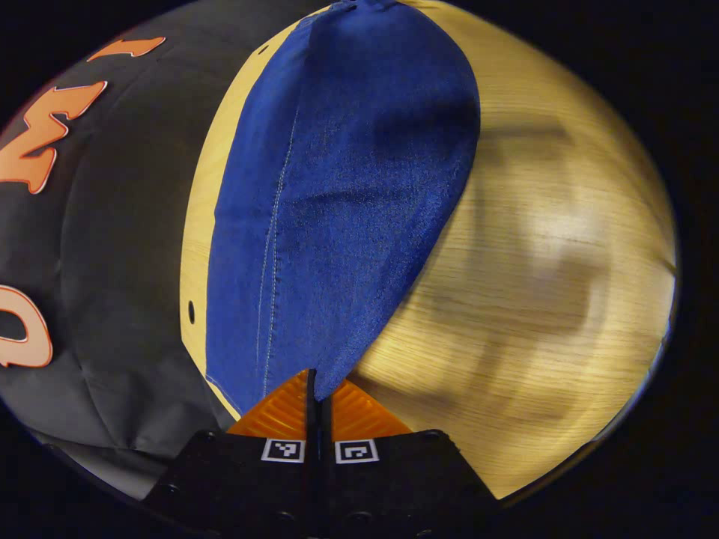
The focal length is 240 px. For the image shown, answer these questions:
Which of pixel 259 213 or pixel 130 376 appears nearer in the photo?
pixel 259 213

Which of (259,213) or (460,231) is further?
(259,213)

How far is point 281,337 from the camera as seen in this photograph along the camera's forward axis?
0.166 m

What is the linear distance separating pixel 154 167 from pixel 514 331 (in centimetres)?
66.8

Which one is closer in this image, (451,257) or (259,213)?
(451,257)

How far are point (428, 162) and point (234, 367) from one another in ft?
0.912

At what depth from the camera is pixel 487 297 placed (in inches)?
3.67

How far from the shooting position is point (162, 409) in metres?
0.342

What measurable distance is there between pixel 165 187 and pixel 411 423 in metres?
0.646

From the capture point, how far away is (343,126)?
129 mm

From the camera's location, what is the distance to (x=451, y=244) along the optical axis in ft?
0.343

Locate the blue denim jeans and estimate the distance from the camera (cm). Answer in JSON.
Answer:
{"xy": [333, 216], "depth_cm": 13.8}

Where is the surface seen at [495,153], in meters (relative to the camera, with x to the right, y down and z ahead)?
(0.067, -0.060, 0.087)

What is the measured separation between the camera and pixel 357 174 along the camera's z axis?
0.408ft

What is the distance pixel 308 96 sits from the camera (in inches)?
5.69

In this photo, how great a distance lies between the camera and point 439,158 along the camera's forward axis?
0.325 ft

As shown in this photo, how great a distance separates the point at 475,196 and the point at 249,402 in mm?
280

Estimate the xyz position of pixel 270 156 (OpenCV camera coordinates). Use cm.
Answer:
(-7.2, -11.2, 17.6)
